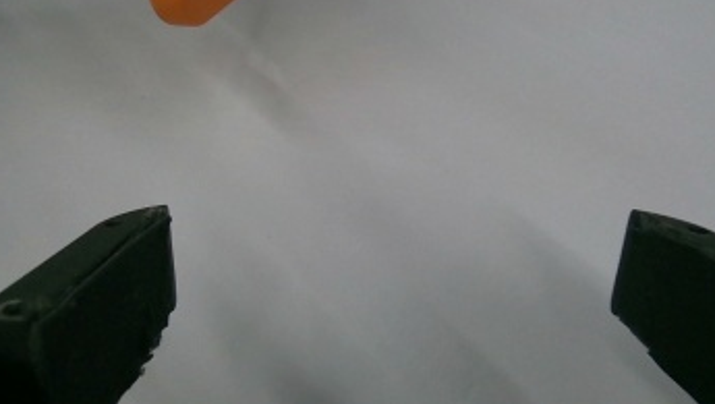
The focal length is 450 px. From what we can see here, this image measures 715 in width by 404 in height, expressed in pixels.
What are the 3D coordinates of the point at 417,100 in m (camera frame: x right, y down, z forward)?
(0.024, -0.042, 0.184)

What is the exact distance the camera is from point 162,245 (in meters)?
0.08

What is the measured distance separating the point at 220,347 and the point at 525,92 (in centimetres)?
14.9

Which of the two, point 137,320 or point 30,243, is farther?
point 30,243

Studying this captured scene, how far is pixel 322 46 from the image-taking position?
206 millimetres

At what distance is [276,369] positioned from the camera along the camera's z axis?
12.5 cm

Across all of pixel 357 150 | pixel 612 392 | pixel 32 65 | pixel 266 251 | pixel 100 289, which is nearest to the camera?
pixel 100 289

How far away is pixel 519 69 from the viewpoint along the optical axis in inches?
7.62

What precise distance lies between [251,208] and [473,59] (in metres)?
0.12

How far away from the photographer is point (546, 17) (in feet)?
0.70

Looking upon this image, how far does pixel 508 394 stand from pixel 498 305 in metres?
0.02

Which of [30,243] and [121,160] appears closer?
[30,243]

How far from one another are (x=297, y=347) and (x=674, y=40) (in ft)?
0.69

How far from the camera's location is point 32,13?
0.753ft

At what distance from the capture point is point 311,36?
21.1 cm

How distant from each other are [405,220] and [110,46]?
16.9 centimetres

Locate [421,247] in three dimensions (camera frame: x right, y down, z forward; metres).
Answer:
(0.020, 0.014, 0.145)

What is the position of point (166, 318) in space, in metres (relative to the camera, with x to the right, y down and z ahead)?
(-0.036, 0.022, 0.085)

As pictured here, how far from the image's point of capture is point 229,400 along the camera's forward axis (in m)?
0.12

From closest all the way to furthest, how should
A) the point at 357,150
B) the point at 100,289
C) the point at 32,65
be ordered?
1. the point at 100,289
2. the point at 357,150
3. the point at 32,65

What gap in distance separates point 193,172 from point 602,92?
0.17 meters

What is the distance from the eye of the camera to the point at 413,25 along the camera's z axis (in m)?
0.21

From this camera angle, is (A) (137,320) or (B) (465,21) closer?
(A) (137,320)
